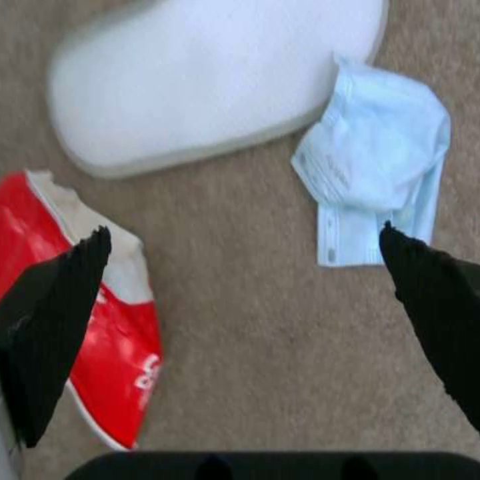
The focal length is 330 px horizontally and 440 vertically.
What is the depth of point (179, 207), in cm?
25.7
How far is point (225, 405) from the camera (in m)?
0.242
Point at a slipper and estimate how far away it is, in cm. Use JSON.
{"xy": [211, 80], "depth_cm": 24.9}
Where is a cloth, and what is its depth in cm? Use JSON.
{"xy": [377, 153], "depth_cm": 23.5}
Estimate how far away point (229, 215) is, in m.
0.255
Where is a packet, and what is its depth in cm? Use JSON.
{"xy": [114, 353], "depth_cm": 21.6}
